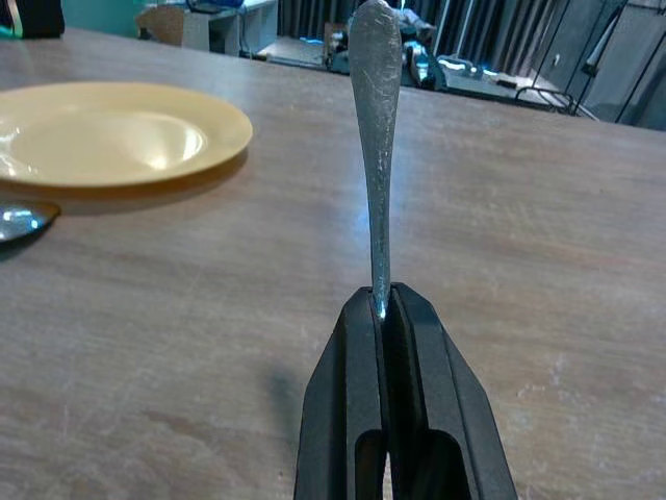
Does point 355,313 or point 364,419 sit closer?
point 364,419

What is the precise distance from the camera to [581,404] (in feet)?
0.579

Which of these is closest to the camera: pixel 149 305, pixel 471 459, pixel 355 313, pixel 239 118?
pixel 471 459

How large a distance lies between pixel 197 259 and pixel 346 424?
6.54 inches

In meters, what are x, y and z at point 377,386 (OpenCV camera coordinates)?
(0.007, 0.024, 0.071)

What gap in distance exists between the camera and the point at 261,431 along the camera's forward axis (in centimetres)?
14.7

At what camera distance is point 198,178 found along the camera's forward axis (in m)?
0.282

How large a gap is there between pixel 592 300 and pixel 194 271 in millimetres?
219

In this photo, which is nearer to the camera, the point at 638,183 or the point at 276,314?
the point at 276,314

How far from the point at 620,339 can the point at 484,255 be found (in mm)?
81

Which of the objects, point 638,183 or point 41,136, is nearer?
point 41,136

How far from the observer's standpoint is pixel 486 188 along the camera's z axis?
34.3 centimetres

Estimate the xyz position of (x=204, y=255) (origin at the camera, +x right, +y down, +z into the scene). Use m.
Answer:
(-0.066, 0.007, 0.218)

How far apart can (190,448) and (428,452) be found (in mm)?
102

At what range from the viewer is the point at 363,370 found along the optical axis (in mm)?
74

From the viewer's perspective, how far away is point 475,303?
219mm

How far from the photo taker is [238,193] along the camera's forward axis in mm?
276

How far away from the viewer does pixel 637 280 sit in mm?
267

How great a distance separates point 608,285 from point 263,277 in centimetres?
20.7

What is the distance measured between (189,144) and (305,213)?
0.404 ft

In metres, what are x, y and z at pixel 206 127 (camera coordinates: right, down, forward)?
(-0.107, -0.097, 0.357)

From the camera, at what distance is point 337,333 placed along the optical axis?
0.084 metres

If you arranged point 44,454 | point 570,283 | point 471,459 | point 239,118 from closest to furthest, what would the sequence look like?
point 471,459, point 44,454, point 570,283, point 239,118
